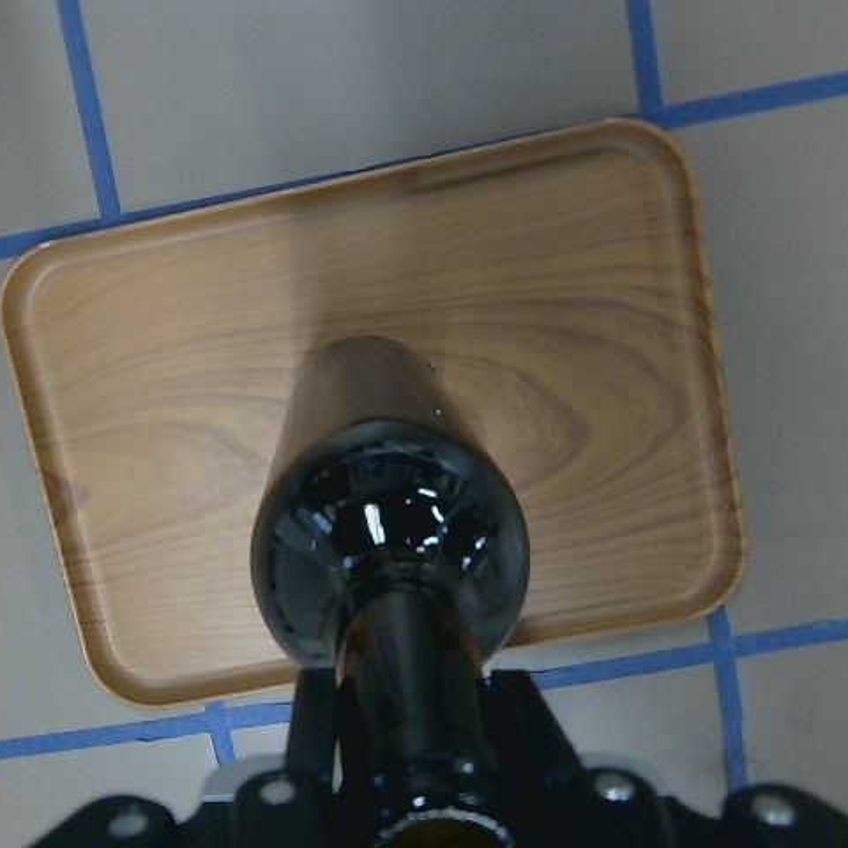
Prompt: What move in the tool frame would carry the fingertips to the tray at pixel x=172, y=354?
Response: Left: 9.5 cm / up: 6.8 cm / forward: 22.3 cm.

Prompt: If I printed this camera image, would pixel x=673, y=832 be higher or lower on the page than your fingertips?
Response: Lower.

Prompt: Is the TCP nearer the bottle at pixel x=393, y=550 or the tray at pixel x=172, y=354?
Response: The bottle.

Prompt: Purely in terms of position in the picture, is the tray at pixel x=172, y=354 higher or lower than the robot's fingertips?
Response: Higher.

